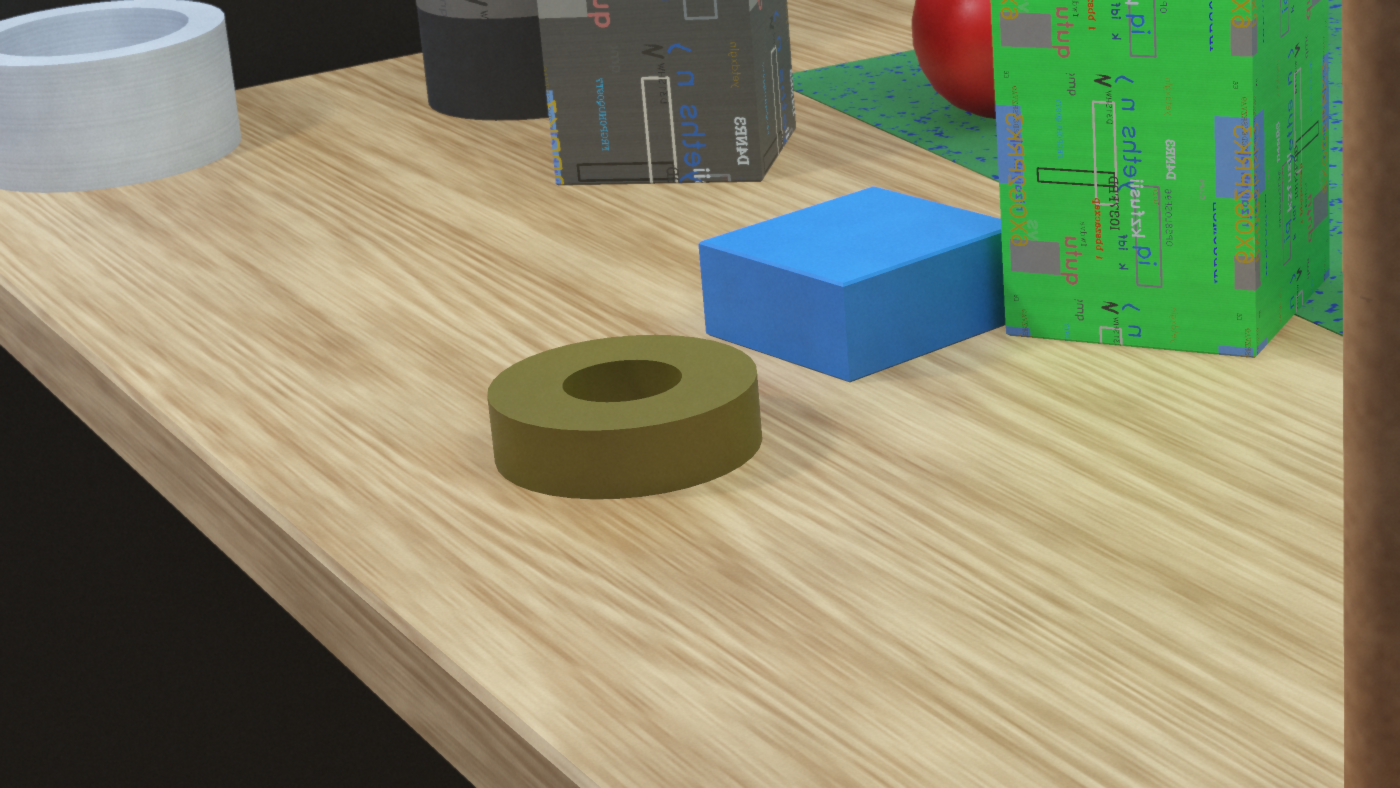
- How much extra depth does the box at <855, 282> have over the point at <978, 688> in cm?
- 17.4 centimetres
- The point at <422, 213> — depth in cm?
- 99.2 centimetres
- From where the camera stands, is the point at <839, 280> or the point at <980, 112> closer?
- the point at <839, 280>
- Checking: how far is the box at <855, 282> from the point at <980, 112> in cm?
- 25.4 centimetres
- Give me the range from the camera to the point at <1050, 217>. Report lengths in cm.
- 80.5 centimetres
- How much distance separates the camera from the point at <1014, 201> in cm?
- 80.8 centimetres
